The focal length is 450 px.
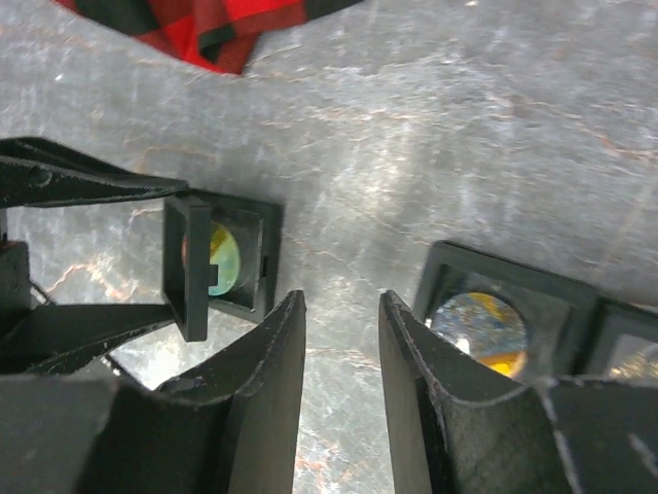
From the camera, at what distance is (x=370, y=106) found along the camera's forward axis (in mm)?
222

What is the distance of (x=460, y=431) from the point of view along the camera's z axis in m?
0.05

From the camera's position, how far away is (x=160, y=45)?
24.5 centimetres

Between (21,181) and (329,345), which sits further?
(329,345)

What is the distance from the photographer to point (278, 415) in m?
0.09

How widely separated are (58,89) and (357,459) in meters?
0.33

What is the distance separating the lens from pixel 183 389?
0.07 m

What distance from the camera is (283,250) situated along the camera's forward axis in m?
0.26

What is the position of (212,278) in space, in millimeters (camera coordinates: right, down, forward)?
(-63, 17, 245)

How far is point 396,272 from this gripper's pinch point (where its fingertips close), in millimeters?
81

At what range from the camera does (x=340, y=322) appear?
9.51 inches

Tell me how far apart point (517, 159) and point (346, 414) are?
6.27 inches

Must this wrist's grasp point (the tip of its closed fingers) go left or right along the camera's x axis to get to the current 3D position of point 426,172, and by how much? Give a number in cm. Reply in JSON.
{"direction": "right", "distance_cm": 4.3}

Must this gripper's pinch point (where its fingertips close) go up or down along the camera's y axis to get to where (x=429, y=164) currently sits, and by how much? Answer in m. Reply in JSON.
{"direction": "up", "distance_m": 0.057}

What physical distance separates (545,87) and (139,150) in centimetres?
24.7

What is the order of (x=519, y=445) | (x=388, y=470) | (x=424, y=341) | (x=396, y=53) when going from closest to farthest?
(x=519, y=445), (x=424, y=341), (x=396, y=53), (x=388, y=470)

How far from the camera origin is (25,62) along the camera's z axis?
349mm

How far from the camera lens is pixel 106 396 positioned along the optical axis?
0.03m

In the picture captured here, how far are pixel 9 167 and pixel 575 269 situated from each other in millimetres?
229

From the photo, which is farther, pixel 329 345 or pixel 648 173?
pixel 329 345

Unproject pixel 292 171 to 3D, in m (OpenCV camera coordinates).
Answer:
(-0.020, -0.042, 0.247)

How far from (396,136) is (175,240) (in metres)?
0.14

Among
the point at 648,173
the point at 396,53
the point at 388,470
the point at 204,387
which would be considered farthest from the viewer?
the point at 388,470

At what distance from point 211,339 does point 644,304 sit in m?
0.23

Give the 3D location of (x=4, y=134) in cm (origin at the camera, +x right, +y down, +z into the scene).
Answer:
(-26.4, -9.2, 37.0)

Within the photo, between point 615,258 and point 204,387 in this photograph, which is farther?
point 615,258

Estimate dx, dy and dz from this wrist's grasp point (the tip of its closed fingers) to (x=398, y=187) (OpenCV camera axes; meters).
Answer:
(0.030, -0.047, 0.070)
